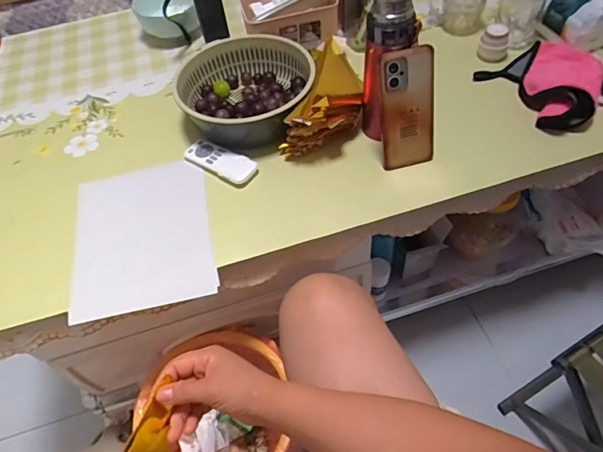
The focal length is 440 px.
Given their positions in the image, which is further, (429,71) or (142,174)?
(142,174)

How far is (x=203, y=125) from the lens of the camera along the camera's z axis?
2.326 feet

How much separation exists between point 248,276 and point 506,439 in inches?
14.37

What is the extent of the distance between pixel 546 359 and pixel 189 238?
0.876 m

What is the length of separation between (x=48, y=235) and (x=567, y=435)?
92.1cm

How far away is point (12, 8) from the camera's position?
1360 millimetres

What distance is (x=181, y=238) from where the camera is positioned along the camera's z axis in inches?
24.55

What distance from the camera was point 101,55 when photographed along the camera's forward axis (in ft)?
3.003

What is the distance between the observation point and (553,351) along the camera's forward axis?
3.342 feet

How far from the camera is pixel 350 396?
17.18 inches

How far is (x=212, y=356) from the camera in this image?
461 millimetres

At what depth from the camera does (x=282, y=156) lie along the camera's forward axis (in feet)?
2.272

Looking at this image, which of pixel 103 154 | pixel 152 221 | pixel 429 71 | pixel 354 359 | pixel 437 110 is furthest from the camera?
pixel 437 110

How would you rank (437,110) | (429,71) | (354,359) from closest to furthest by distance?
(354,359) → (429,71) → (437,110)

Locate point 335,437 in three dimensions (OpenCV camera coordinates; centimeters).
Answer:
(3.2, 20.1, 41.9)

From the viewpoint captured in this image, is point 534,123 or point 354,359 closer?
point 354,359

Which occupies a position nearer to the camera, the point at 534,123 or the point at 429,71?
the point at 429,71

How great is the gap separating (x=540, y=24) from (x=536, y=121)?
25.8 centimetres

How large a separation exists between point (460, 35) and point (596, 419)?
0.722 m

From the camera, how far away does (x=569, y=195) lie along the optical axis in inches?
36.52

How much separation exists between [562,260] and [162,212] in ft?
2.596

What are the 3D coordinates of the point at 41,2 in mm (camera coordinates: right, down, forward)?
(-803, -690, 1363)

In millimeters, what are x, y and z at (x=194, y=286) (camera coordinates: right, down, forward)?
(-141, 80, 580)
